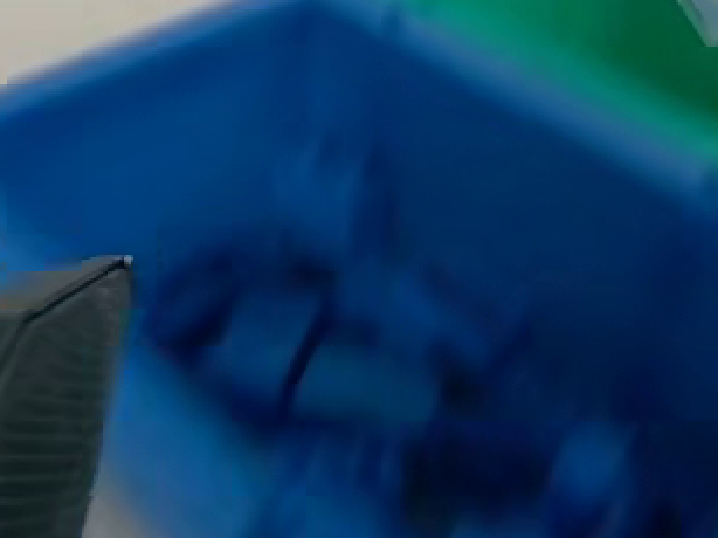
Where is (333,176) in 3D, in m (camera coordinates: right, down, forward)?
(-0.007, -0.024, 0.242)

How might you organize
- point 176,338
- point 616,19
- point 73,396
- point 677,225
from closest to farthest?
point 73,396 → point 677,225 → point 176,338 → point 616,19

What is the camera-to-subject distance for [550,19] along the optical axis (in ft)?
0.972

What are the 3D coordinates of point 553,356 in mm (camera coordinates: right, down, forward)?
(46, 21, 217)

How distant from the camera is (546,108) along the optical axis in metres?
0.192

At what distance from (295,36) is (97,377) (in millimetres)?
159

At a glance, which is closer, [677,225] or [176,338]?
[677,225]

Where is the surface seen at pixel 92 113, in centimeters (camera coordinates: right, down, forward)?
(-6.0, -3.5, 20.7)

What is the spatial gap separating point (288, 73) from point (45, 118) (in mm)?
66

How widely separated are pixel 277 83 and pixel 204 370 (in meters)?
0.076

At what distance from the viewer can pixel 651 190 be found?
18.0cm

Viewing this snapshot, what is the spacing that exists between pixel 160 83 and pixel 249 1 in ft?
0.103

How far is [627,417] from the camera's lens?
0.678 ft

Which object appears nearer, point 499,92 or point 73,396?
point 73,396

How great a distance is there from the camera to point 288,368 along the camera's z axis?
0.216 meters

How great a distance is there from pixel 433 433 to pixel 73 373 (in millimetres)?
131

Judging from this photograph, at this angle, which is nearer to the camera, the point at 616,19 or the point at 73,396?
the point at 73,396

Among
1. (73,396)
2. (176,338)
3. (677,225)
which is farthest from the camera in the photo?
(176,338)

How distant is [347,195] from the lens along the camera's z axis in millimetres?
239

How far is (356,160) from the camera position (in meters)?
0.238

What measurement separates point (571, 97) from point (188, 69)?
90 millimetres

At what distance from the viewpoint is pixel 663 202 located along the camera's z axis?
0.587 feet

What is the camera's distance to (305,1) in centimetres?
23.0
